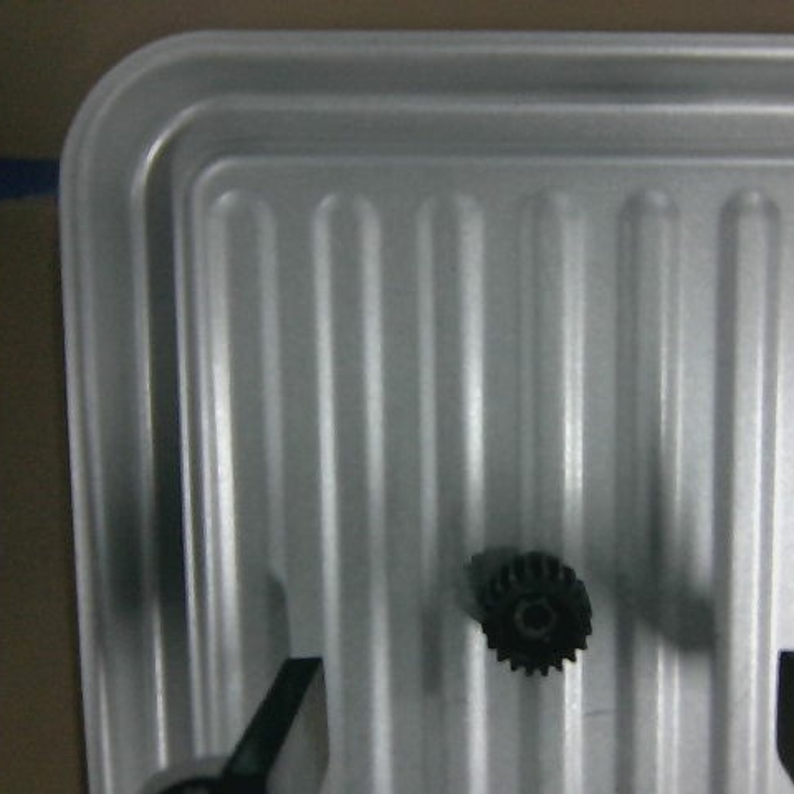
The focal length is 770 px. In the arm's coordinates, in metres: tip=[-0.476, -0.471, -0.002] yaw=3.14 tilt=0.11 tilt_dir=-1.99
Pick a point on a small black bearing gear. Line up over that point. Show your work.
Small black bearing gear: at (531, 614)
Going straight down, the gripper lands at: (545, 670)
Gap right in the picture ≈ -0.004 m
Gap up in the picture ≈ 0.015 m
Picture right, in the arm's axes = (cos(yaw), sin(yaw)) = (cos(3.14), sin(3.14)) = (-1.000, 0.002)
Picture up, in the arm's axes = (-sin(yaw), cos(yaw)) = (-0.002, -1.000)
Move = gap right × picture right + gap up × picture up = -0.004 × (-1.000, 0.002) + 0.015 × (-0.002, -1.000) = (0.004, -0.015) m
Goal = tip + move = (-0.476, -0.471) + (0.004, -0.015) = (-0.472, -0.486) m
Length of the move = √(0.004² + (-0.015)²) = 0.016 m
Lined up before the move (within 0.02 m)? 0.016 < 0.02, so yes
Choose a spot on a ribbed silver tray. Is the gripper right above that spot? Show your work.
Ribbed silver tray: at (114, 331)
Going straight down, the gripper lands at: (545, 670)
Gap right in the picture ≈ -0.084 m
Gap up in the picture ≈ 0.072 m
Picture right, in the arm's axes = (cos(yaw), sin(yaw)) = (cos(3.14), sin(3.14)) = (-1.000, 0.002)
Picture up, in the arm's axes = (-sin(yaw), cos(yaw)) = (-0.002, -1.000)
Move = gap right × picture right + gap up × picture up = -0.084 × (-1.000, 0.002) + 0.072 × (-0.002, -1.000) = (0.084, -0.072) m
Goal = tip + move = (-0.476, -0.471) + (0.084, -0.072) = (-0.392, -0.543) m
Length of the move = √(0.084² + (-0.072)²) = 0.111 m
Lined up (within 0.02 m)? 0.111 ≥ 0.02, so no
